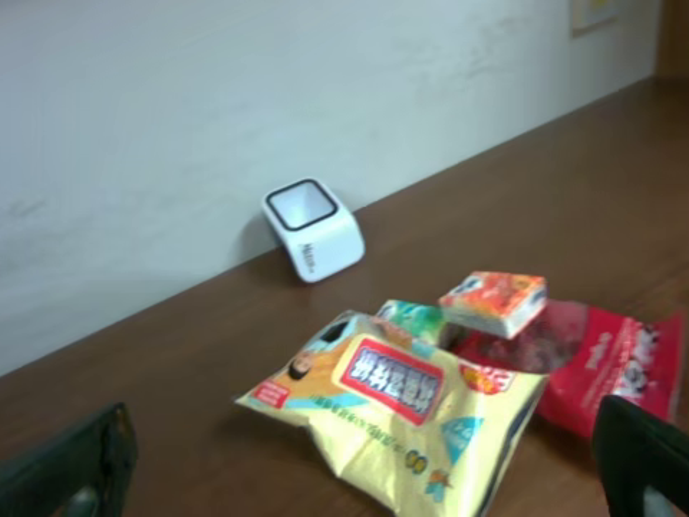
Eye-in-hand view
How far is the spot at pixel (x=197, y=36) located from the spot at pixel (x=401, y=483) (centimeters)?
52

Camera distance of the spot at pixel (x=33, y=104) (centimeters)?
50

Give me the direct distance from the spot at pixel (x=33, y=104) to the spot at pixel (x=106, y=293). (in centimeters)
23

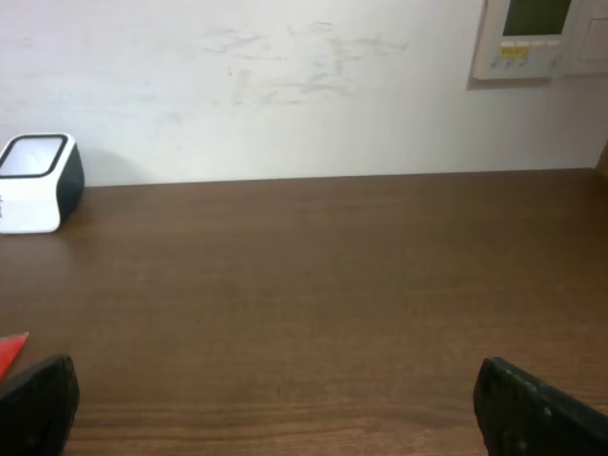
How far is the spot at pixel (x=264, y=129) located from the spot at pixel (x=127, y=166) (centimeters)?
21

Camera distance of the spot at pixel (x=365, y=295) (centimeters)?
40

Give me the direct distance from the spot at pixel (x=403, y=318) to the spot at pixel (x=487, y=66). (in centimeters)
42

